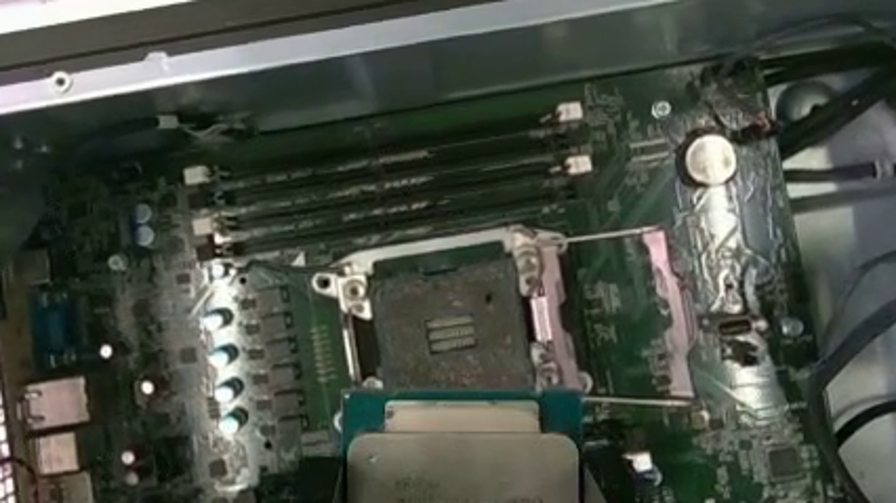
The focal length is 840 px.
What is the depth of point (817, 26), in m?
0.32
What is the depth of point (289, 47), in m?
0.19
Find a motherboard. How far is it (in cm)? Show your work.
Pixel: (587, 236)
Edges: (37, 361), (806, 320)
Span in pixels = √((806 − 37)² + (361 − 320)²) = 770 px
True span ≈ 30.2 cm
Distance = focal length × true span ÷ span in pixels = 840 × 30.2 ÷ 770 = 32.9 cm
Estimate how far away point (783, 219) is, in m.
0.33
